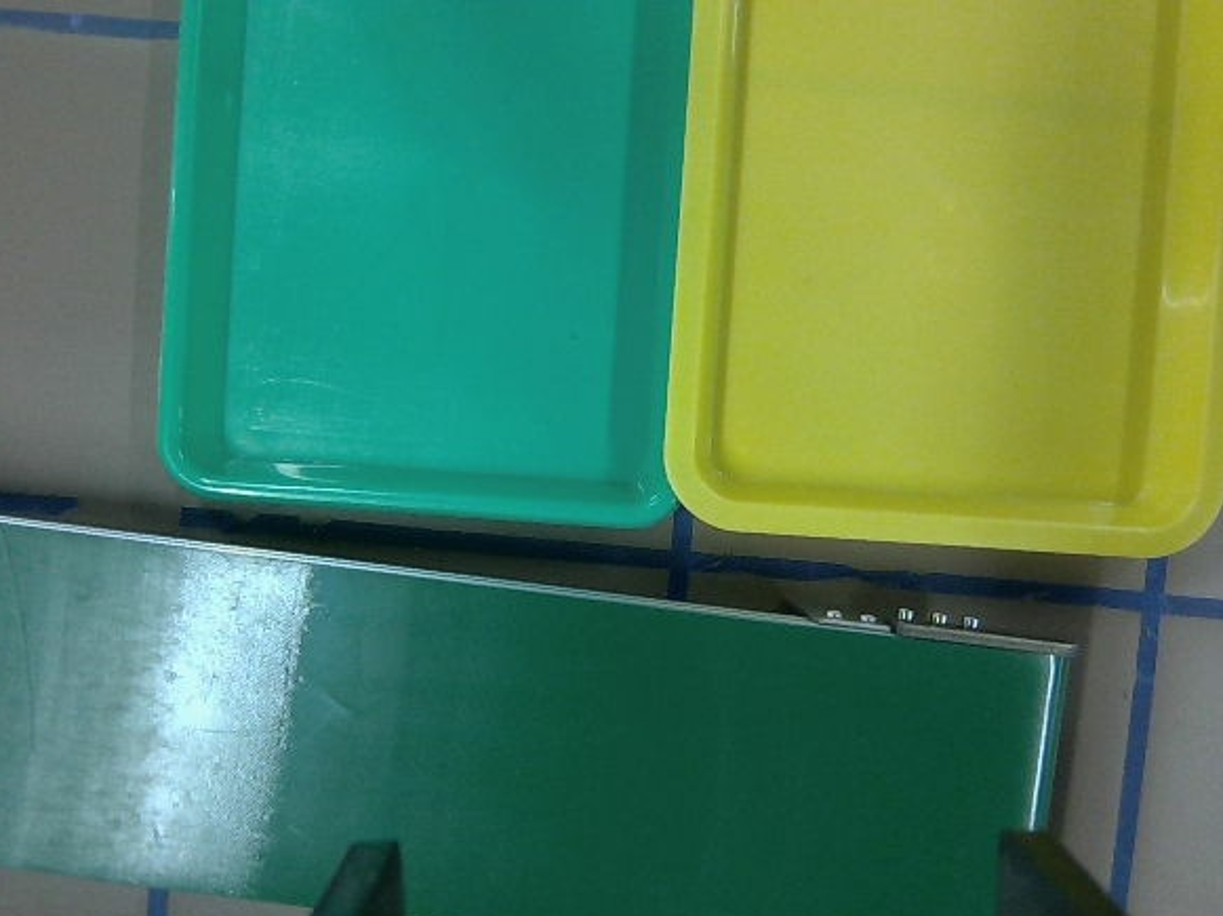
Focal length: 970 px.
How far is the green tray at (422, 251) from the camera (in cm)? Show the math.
Actual size ≈ 23.8 cm
Edge pixels: (171, 245), (673, 264)
Apparent size = √((673 - 171)² + (264 - 245)²) = 502 px
Depth = focal length · actual size / apparent size = 970 · 23.8 / 502 = 46.0 cm
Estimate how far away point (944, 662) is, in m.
0.418
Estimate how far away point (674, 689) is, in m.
0.419
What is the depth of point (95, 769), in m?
0.420
